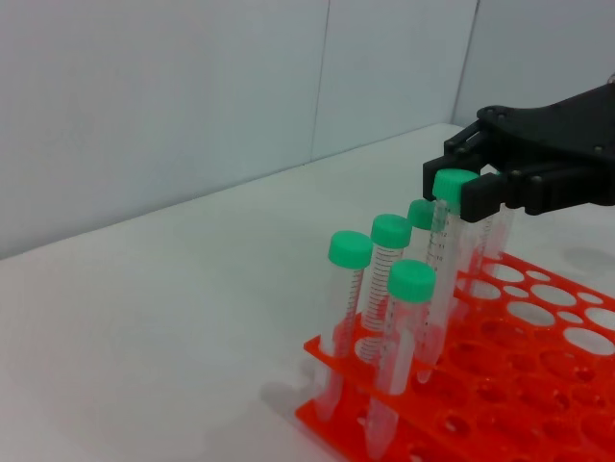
3D distance between the point at x=335, y=35 and the point at x=364, y=204 (centimetres): 20
nearer of the point at x=49, y=303 and the point at x=236, y=59: point at x=49, y=303
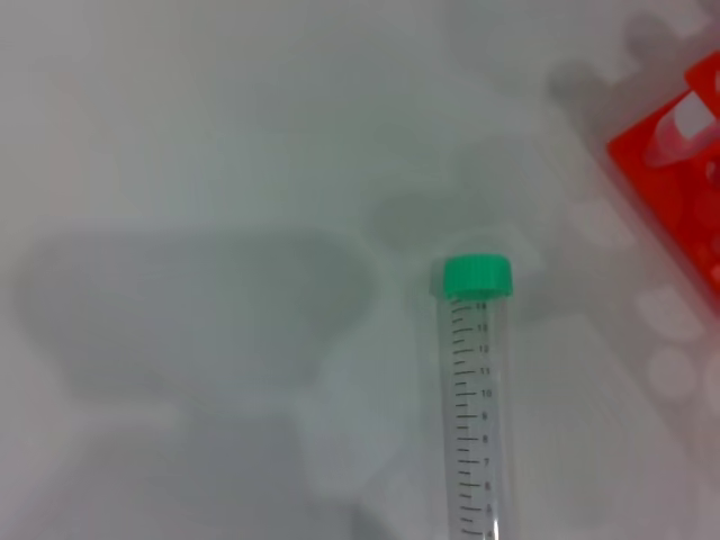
3D distance between the point at x=74, y=366 and the point at x=630, y=50 (centimetres): 22
nearer of the point at x=630, y=50 and the point at x=217, y=195: point at x=217, y=195
